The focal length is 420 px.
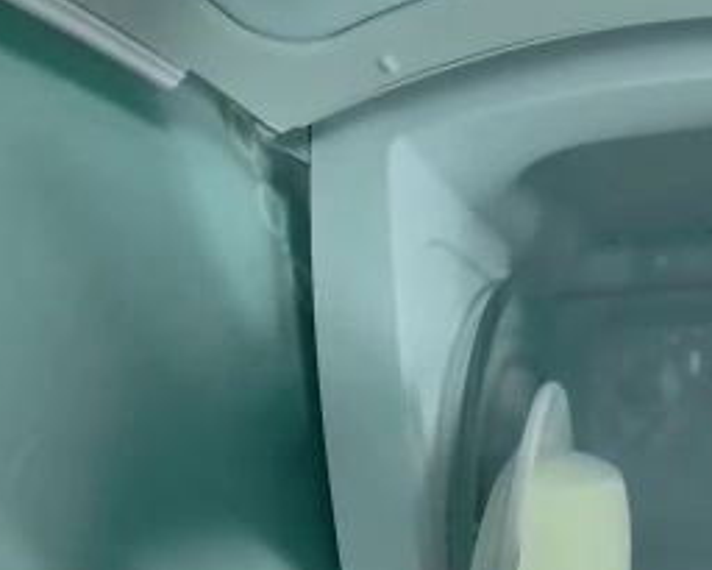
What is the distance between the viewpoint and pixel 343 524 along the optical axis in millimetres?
105

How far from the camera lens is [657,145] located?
107 millimetres

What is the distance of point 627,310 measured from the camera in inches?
11.05

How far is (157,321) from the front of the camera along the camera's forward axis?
10.7 cm

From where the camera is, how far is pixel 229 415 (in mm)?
115

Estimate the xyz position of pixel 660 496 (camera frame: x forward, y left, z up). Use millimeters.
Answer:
(238, -233, -154)

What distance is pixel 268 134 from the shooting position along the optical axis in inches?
5.85

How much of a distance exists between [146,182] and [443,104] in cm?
7.6

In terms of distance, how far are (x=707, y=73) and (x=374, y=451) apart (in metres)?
0.125

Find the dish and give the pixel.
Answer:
(518, 532)

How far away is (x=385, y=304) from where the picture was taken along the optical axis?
11.3 cm

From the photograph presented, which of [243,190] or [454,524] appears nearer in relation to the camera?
[454,524]

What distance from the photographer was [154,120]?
0.117 meters

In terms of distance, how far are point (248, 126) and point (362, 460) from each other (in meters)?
0.108

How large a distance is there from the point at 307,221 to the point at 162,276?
5.8cm

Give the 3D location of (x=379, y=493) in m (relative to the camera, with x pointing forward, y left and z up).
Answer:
(0.102, -0.004, -0.054)

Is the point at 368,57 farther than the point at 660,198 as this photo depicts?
No

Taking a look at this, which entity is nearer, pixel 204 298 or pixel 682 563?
pixel 204 298
